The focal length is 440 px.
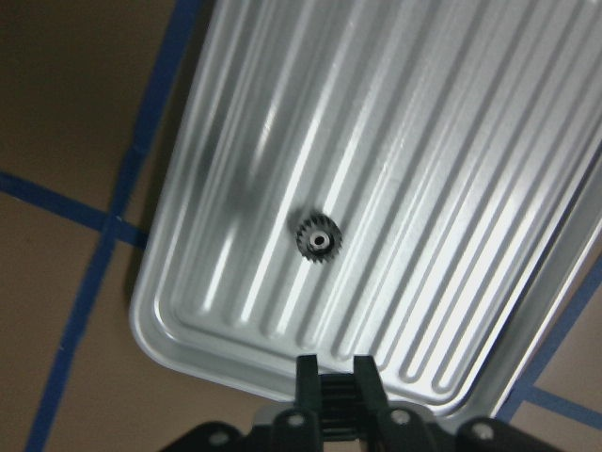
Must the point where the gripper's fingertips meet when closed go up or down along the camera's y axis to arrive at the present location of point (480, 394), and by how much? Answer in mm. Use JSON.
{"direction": "down", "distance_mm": 33}

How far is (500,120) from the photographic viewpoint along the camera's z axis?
20.3 centimetres

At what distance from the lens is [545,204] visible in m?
0.214

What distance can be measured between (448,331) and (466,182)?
7.9 cm

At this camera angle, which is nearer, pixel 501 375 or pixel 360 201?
pixel 360 201

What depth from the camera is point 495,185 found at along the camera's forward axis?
210 mm

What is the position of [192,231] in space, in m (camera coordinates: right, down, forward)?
(-0.053, 0.002, 0.210)

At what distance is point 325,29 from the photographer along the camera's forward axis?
189 mm

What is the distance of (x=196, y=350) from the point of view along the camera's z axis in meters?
0.224

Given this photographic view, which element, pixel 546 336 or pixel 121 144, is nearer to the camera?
pixel 121 144

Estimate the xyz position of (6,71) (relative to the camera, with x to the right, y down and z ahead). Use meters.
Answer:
(-0.129, -0.067, 0.189)

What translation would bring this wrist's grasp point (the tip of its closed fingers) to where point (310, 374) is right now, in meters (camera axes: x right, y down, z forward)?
(-0.009, -0.009, -0.017)

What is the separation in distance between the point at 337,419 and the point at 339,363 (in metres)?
0.102

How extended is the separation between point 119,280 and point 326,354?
0.112 m

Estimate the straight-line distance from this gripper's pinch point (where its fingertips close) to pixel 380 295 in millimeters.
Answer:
72

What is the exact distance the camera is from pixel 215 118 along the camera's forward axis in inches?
7.72

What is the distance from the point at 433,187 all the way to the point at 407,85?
1.93 inches

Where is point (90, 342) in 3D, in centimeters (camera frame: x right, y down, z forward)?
(-10.9, 6.0, 22.5)

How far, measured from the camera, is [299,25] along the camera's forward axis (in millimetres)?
188

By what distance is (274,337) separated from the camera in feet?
0.744

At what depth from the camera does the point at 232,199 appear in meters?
0.207

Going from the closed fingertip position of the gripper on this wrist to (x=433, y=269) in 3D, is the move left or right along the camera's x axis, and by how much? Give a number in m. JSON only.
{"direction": "right", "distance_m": 0.054}

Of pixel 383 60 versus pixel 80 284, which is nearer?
pixel 383 60

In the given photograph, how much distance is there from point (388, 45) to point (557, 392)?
0.209m

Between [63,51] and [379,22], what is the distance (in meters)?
0.137
